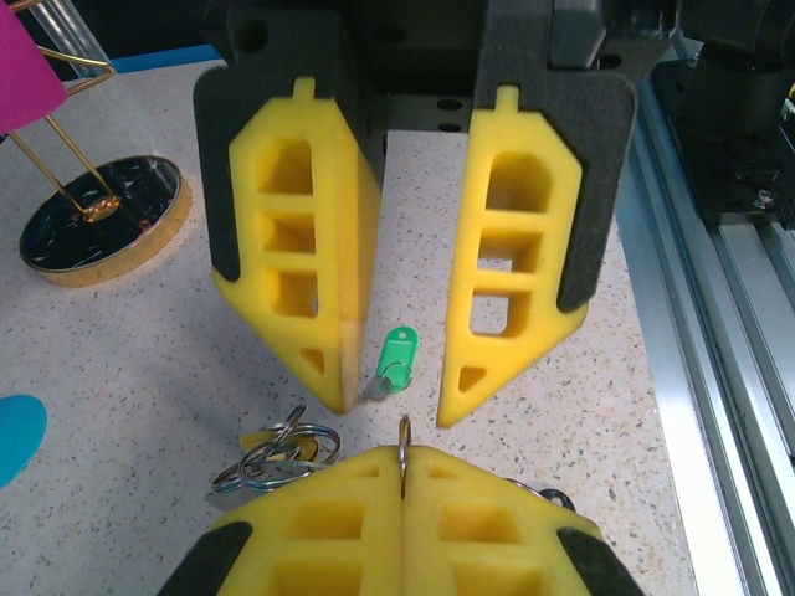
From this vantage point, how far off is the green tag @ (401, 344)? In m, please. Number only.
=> 0.308
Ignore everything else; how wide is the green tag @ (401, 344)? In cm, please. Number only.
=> 2.1
